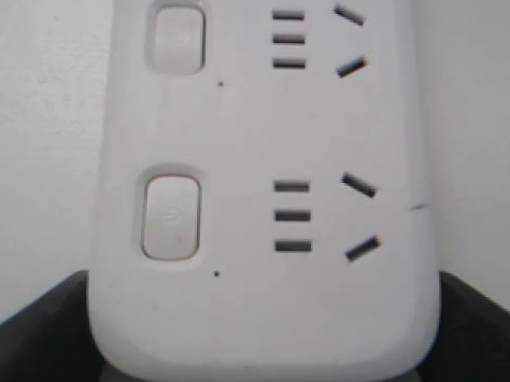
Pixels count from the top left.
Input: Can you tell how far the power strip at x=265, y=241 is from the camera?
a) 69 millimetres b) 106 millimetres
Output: b
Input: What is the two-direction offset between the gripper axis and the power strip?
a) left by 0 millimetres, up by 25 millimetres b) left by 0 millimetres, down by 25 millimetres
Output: a
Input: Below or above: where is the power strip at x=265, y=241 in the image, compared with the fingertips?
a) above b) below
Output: a
